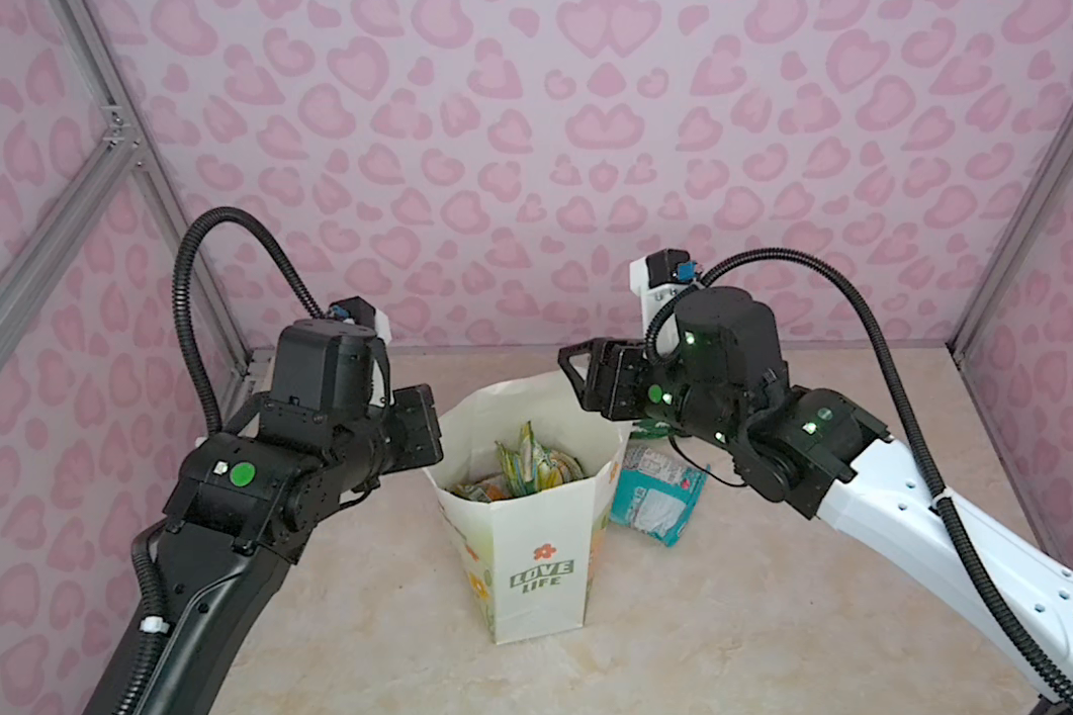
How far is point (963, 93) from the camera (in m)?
0.949
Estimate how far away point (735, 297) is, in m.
0.552
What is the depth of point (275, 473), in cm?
45.1
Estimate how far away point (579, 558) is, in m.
0.831
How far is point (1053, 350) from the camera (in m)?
1.070
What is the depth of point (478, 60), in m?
0.916
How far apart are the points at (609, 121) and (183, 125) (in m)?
0.543
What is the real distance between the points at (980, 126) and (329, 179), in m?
0.864
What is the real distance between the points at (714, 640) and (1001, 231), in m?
0.737
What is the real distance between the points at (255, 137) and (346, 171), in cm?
11.8
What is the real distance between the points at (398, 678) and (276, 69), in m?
0.742
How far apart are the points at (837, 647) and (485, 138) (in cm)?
77.9
